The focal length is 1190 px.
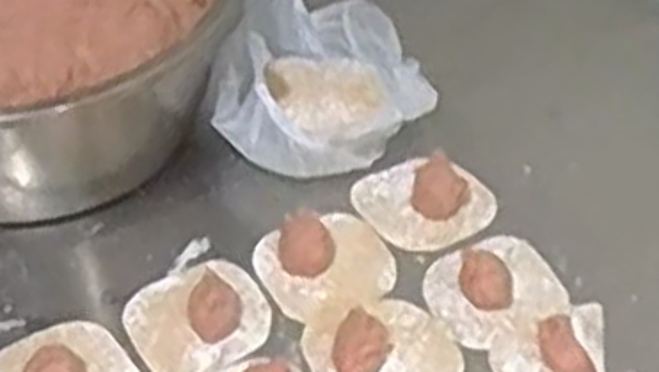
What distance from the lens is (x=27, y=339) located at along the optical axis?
0.659m

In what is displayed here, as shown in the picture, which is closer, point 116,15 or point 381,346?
point 381,346

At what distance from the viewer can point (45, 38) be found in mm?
738

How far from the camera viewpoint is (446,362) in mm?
650

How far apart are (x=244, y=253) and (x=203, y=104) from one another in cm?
10.7

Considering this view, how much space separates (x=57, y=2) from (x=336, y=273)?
245 millimetres

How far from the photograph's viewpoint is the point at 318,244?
69.7cm

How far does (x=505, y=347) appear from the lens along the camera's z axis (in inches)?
25.86

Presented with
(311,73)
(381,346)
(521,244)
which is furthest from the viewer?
(311,73)

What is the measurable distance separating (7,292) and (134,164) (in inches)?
4.42

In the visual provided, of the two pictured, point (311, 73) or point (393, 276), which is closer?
point (393, 276)

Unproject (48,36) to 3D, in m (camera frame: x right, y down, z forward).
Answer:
(-0.173, -0.092, 0.737)

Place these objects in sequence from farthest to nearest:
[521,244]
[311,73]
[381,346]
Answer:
1. [311,73]
2. [521,244]
3. [381,346]

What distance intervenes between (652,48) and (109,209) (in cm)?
43.3

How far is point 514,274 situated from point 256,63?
8.17 inches

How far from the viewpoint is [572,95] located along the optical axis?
866 mm

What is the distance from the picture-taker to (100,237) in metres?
0.734

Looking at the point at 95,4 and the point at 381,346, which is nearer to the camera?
the point at 381,346

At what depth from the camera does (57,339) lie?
0.647 metres

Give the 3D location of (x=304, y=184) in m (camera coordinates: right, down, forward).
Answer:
(-0.016, -0.001, 0.744)

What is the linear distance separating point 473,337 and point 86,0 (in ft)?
1.048

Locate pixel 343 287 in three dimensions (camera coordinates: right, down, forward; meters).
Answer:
(0.008, 0.059, 0.691)

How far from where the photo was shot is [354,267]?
69.7 cm
